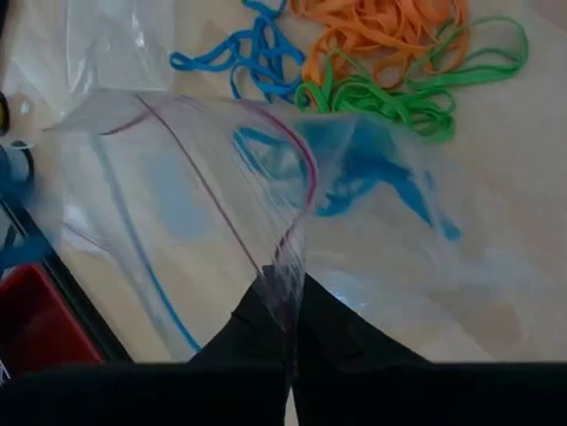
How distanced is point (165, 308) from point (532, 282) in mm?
354

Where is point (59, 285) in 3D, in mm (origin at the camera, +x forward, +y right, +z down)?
(496, -306, 99)

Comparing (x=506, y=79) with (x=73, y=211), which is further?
(x=73, y=211)

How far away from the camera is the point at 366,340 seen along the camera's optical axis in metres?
0.066

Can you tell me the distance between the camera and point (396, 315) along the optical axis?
11.98 inches

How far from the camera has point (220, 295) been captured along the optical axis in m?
0.397

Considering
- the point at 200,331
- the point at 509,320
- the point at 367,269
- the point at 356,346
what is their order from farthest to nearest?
1. the point at 200,331
2. the point at 367,269
3. the point at 509,320
4. the point at 356,346

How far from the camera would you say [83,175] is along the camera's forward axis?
0.461 meters

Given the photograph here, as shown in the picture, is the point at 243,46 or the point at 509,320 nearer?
the point at 509,320

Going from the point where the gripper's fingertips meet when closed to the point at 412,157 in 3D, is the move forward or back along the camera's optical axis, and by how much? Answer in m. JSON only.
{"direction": "forward", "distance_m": 0.167}

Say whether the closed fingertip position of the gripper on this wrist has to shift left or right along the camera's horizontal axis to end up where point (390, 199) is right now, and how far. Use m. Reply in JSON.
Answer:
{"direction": "right", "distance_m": 0.077}

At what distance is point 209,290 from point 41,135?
32.2 cm

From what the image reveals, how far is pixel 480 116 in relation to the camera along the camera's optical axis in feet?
0.839

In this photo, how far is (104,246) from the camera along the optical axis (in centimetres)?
46.4

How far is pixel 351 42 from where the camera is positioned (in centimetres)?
26.6

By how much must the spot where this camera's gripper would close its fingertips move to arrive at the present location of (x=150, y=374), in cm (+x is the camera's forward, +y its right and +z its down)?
(-7.6, -1.3, -0.5)

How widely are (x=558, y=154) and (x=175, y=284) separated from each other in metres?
0.358

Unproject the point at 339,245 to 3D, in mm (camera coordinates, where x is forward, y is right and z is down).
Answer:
(317, 45, 27)

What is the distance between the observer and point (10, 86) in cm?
50.4

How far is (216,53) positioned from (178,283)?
0.795ft

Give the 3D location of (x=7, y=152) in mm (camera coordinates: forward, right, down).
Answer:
(490, -377, -83)

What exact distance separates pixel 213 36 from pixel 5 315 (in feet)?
4.753

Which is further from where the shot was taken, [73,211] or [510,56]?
[73,211]

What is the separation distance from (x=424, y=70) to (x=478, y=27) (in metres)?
0.038

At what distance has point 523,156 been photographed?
24.9cm

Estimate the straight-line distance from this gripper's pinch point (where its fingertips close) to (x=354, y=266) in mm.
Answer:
212

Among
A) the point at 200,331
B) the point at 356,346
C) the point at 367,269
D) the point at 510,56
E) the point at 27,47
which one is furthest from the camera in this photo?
the point at 27,47
